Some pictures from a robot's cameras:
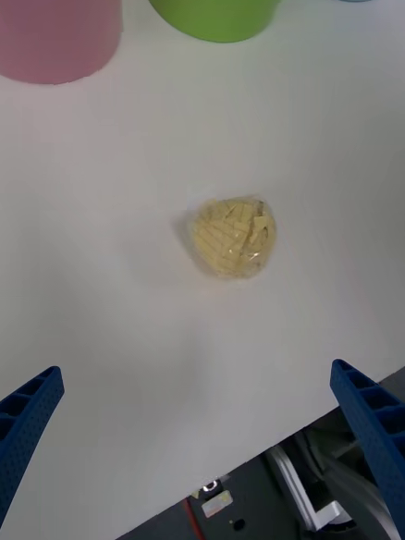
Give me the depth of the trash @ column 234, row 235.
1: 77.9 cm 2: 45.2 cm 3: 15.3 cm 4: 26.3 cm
4: 26.3 cm
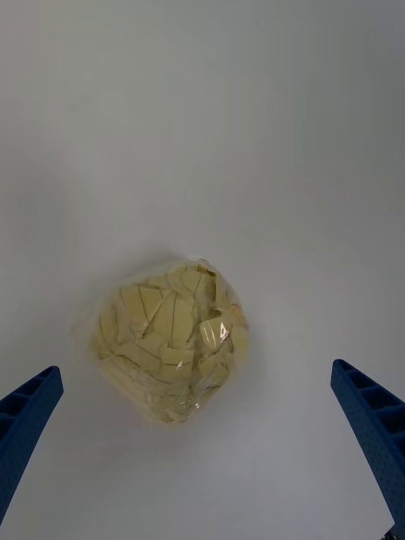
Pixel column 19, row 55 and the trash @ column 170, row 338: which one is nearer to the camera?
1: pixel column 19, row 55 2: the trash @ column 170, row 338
2: the trash @ column 170, row 338
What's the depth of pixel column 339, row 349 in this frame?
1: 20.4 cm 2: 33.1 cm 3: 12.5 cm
1: 20.4 cm
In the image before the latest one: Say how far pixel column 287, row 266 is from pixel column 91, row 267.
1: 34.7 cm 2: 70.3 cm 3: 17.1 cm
3: 17.1 cm
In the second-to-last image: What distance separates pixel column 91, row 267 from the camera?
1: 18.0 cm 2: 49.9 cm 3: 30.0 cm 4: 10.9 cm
3: 30.0 cm
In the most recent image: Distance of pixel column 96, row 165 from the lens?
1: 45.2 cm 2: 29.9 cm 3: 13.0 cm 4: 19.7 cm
4: 19.7 cm
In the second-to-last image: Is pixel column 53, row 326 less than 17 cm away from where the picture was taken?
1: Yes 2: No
2: No
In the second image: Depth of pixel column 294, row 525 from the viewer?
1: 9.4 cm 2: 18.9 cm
2: 18.9 cm
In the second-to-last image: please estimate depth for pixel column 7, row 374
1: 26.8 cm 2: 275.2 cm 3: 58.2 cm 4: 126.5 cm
1: 26.8 cm
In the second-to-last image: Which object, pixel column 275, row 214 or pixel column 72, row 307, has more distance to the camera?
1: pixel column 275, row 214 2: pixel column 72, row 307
1: pixel column 275, row 214
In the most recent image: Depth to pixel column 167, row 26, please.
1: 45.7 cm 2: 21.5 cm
2: 21.5 cm
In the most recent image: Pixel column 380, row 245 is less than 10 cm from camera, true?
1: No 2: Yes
1: No
